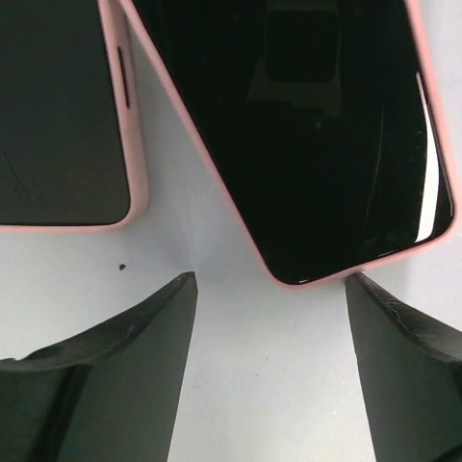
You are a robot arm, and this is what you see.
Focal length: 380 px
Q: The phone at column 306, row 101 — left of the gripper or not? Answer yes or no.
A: no
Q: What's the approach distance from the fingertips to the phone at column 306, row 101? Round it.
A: 3 centimeters
